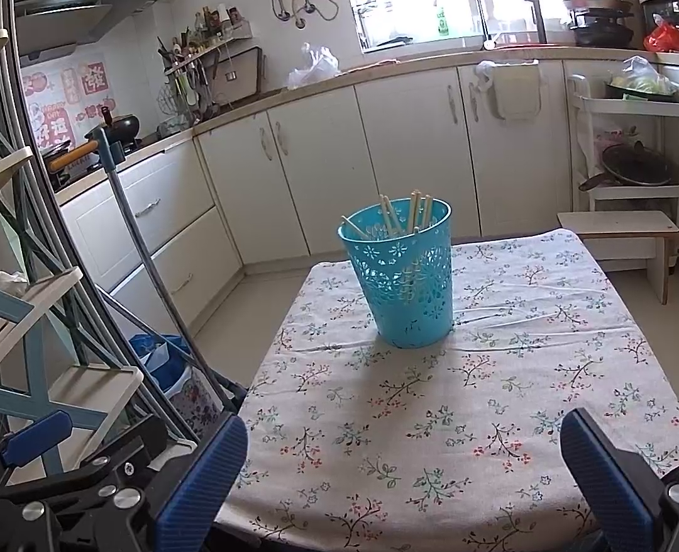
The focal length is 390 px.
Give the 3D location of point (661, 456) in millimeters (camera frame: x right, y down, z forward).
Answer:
(278, 156, 224)

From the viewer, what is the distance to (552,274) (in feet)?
1.73

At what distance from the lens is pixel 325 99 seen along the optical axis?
1360mm

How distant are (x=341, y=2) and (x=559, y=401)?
1967 millimetres

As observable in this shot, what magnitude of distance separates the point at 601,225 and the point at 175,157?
1.59 meters

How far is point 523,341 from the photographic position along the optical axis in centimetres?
42.8

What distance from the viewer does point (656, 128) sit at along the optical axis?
95.4 centimetres

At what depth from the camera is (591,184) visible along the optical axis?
0.95 m

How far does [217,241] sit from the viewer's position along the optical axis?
68.10 inches

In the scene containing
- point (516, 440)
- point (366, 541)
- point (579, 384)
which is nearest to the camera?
point (366, 541)

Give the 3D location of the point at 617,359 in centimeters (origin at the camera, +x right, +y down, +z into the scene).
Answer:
(30.8, 8.9, 34.4)

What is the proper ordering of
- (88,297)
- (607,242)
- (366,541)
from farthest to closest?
1. (607,242)
2. (88,297)
3. (366,541)

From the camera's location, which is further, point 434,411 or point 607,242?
point 607,242

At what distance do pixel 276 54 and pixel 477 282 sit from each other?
1.80 m

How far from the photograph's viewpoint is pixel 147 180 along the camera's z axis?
133.1 cm

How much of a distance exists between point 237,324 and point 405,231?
1202 millimetres

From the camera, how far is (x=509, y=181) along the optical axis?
1.30 metres

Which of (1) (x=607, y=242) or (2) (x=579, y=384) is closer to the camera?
(2) (x=579, y=384)

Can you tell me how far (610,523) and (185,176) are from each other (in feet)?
5.67

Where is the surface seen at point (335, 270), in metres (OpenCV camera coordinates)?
(-0.008, -0.011, 0.729)

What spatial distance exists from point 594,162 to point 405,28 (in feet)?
3.78

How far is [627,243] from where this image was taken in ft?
2.98

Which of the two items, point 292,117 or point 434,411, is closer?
point 434,411
